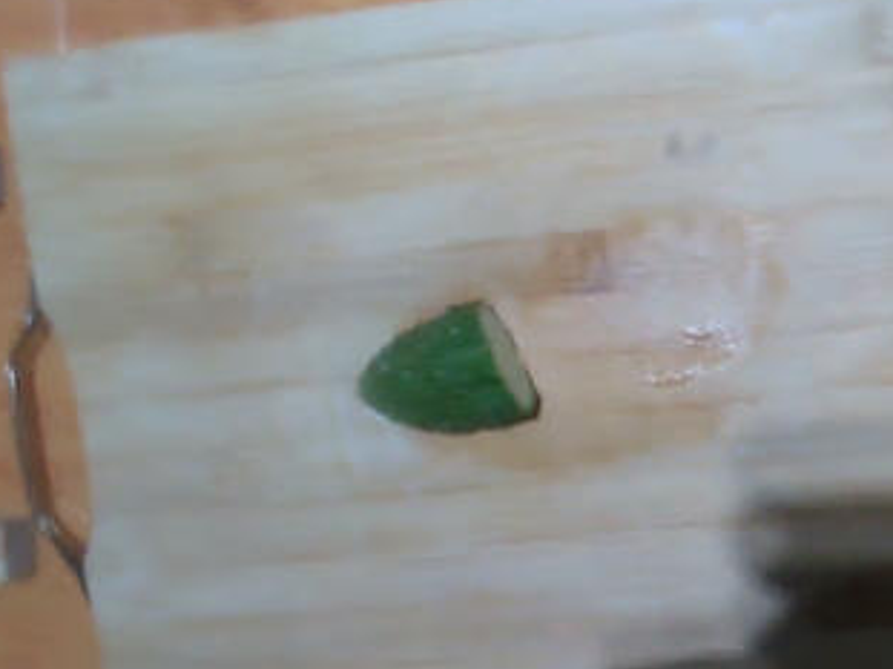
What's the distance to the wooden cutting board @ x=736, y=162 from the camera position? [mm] 392 millimeters.
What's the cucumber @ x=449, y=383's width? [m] 0.045 meters.
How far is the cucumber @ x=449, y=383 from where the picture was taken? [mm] 377 millimeters.
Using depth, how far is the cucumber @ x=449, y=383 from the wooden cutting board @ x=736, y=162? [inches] 4.3 inches.
